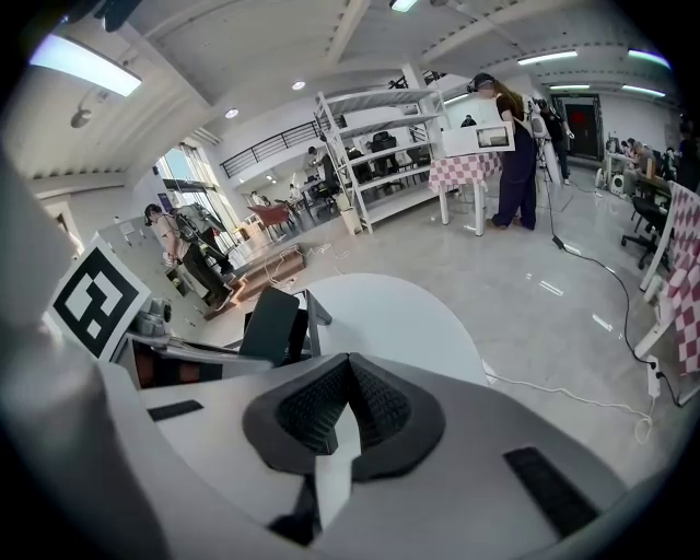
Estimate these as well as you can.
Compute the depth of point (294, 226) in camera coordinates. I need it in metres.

About 3.401 m from the camera.

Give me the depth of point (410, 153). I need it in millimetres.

Looks like 2569 mm.

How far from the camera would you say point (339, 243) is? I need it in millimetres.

Roughly 2401 mm from the viewpoint.

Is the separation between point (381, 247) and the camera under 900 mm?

No.

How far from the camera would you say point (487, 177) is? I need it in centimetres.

103.5 cm from the camera.

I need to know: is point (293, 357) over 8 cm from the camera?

Yes.

